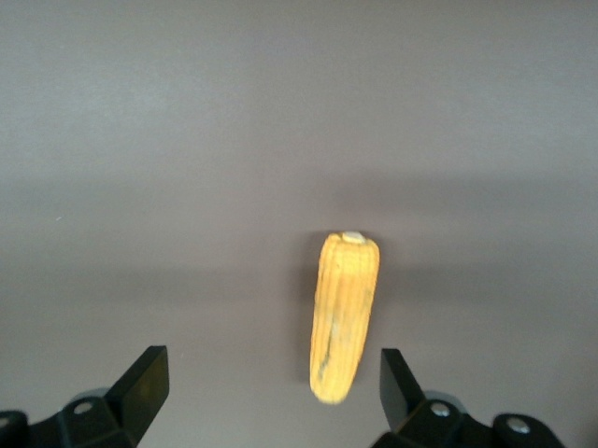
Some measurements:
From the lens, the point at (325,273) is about 29.1 centimeters away.
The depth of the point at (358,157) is 30.6 centimeters.
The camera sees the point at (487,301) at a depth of 33.2 centimeters.
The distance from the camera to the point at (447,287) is 33.0 centimeters.
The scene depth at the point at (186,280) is 33.7 centimeters.
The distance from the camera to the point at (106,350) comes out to 35.7 centimeters.
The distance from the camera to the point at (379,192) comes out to 31.3 centimeters.
